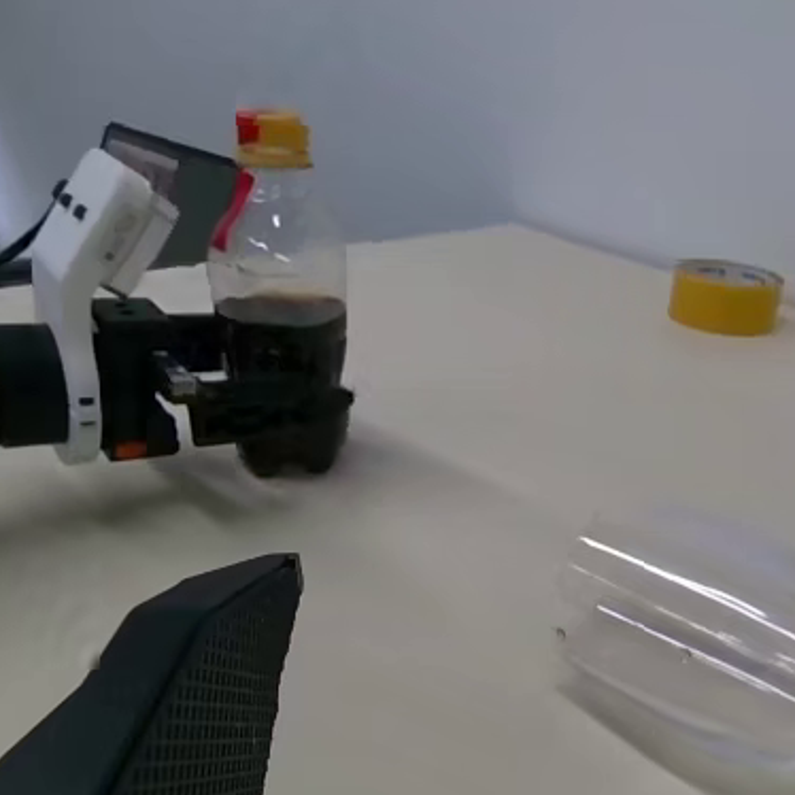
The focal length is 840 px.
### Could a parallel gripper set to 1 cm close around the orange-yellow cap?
No.

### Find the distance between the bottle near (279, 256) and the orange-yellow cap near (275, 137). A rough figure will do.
5 cm.

